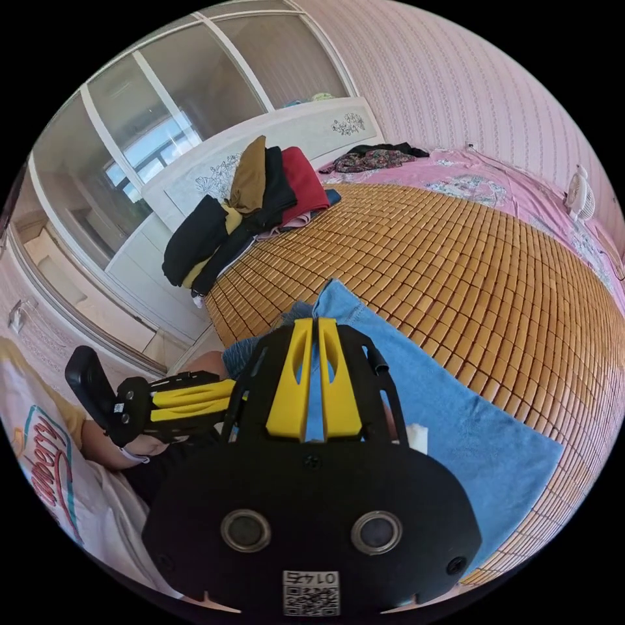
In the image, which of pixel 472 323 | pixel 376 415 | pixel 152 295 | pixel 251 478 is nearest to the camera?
pixel 251 478

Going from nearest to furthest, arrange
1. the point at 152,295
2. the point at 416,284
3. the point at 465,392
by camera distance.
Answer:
the point at 465,392, the point at 416,284, the point at 152,295

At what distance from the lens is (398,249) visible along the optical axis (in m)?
0.398

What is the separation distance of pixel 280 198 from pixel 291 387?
0.616 metres

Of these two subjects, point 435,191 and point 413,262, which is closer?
point 413,262

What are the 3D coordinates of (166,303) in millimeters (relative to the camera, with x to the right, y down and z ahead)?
(-1077, -117, 1078)

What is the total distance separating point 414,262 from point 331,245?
233 mm

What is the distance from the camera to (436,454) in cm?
16.3

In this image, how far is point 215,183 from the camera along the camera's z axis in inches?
30.59

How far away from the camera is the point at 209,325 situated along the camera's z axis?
141.9 cm

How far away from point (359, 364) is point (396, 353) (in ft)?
0.662

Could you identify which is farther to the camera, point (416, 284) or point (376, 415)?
point (416, 284)

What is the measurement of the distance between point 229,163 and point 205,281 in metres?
0.763

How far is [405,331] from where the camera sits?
0.283 m

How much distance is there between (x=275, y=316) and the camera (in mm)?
405

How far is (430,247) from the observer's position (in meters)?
0.367

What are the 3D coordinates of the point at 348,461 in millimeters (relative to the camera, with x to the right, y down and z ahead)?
(10, 42, 44)

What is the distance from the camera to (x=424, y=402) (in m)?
0.204

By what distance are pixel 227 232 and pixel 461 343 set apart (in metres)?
0.700

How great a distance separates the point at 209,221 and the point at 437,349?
2.312ft

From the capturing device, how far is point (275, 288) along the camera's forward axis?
1.539 feet

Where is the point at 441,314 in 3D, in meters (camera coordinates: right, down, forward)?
(0.223, -0.008, 0.277)

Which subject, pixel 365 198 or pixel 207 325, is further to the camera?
pixel 207 325
